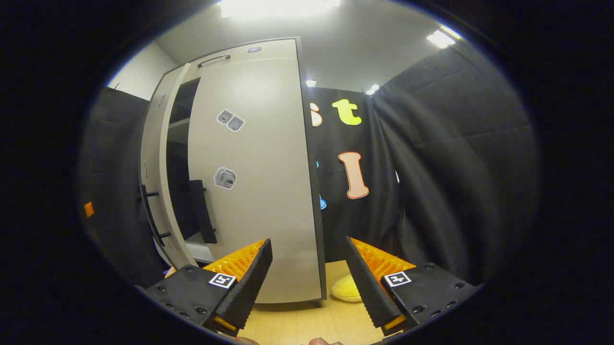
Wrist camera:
From the camera's point of view, is the point at (292,277) or the point at (340,239) farther away?
a: the point at (340,239) b: the point at (292,277)

a

From the camera's point of view, is the point at (429,175) or the point at (355,254) farther away?
a: the point at (355,254) b: the point at (429,175)

b

From the camera's point of view, is the point at (313,287) or the point at (215,103) farther away?
a: the point at (313,287) b: the point at (215,103)

a

How far is it from the point at (429,175) over to the point at (340,239)?
a: 65.5 centimeters b: 21.6 centimeters c: 113.9 centimeters d: 37.6 centimeters

a

In three-dimensional space, how far apart are the point at (292,277) and the point at (277,206)?
a: 34.1 centimeters b: 21.4 centimeters

b

